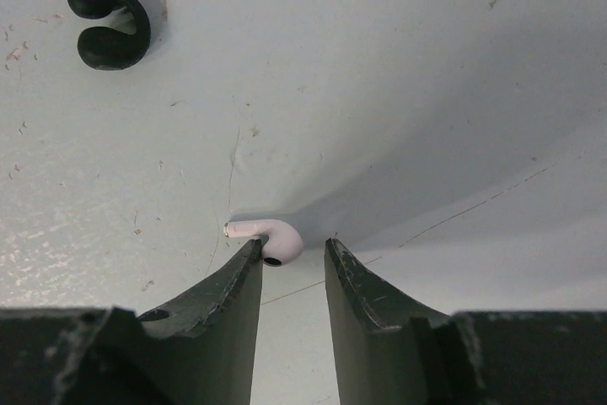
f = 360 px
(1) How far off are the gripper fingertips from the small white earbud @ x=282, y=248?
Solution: 5 mm
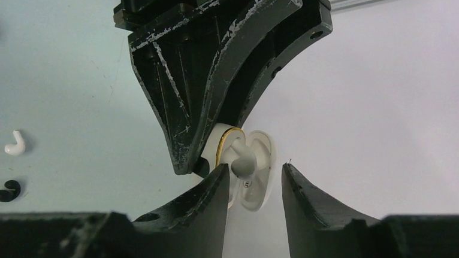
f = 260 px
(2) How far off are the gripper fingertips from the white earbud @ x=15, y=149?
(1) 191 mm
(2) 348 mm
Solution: 2
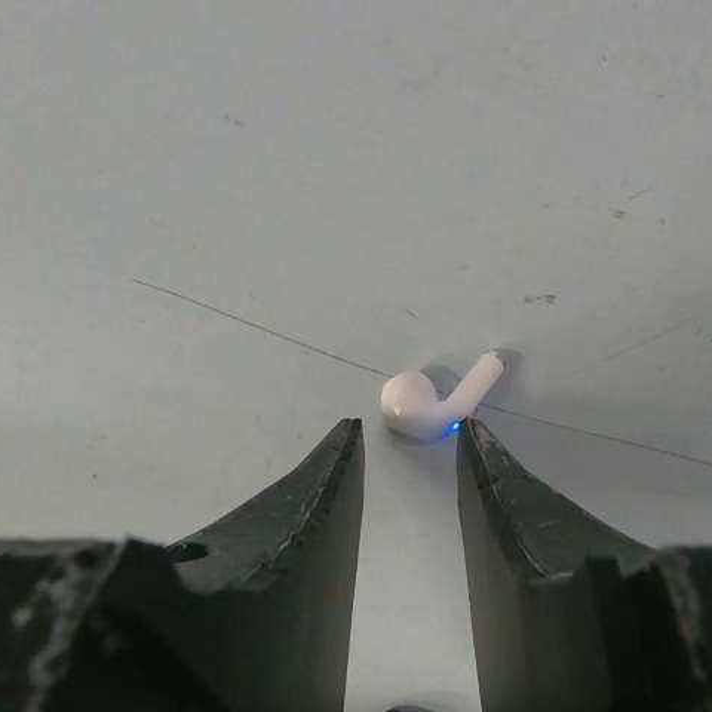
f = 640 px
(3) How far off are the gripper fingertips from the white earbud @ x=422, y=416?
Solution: 9 mm
